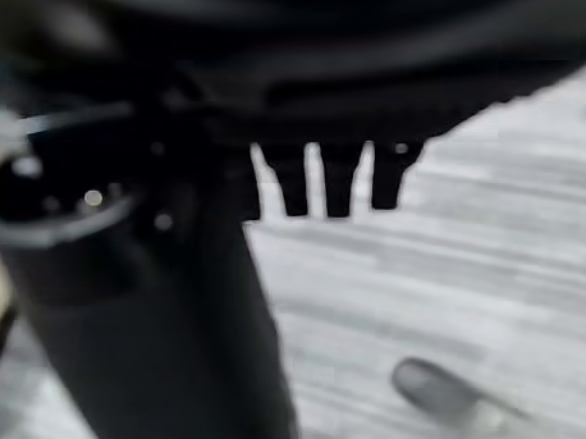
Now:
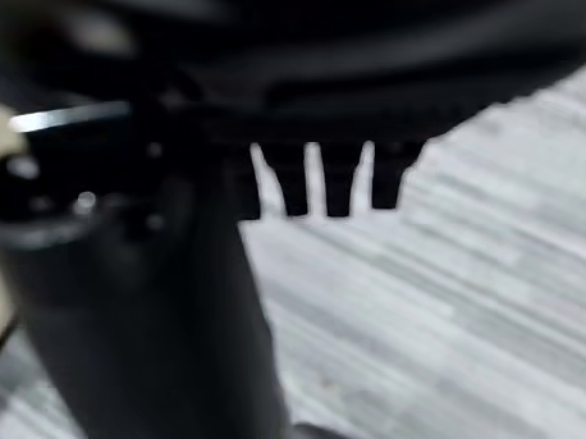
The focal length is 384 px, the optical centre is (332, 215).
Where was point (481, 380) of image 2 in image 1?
[416, 315]
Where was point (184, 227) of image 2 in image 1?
on the gripper
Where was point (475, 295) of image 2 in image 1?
[396, 240]
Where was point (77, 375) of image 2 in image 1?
on the gripper
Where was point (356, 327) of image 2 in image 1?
[296, 298]
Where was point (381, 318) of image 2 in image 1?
[317, 284]
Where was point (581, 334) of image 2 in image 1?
[498, 249]
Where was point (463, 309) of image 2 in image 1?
[388, 255]
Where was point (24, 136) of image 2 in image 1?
on the gripper
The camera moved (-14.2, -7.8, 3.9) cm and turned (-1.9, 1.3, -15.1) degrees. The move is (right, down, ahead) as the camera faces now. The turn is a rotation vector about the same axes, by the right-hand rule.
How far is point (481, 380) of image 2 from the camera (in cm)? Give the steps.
In image 1: (416, 315)
Lens distortion: small
Corrected for the turn = (416, 315) rotated by (1.9, -1.3, 15.1) degrees = (379, 318)
Parallax in x = 379 - 481 = -102 px
Pixels from centre = 379 - 332 = 47 px
Depth = (focal length * move right - pixels from centre * move ahead) / parallax = (384 * (-14.2) - 47 * 3.9) / (-102) = (-5452.8 - 183.3) / (-102) = -5636.1 / (-102) = 55.3 cm
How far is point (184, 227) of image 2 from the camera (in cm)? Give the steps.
In image 1: it moves with the camera, so can't triangulate
Depth: about 6.7 cm
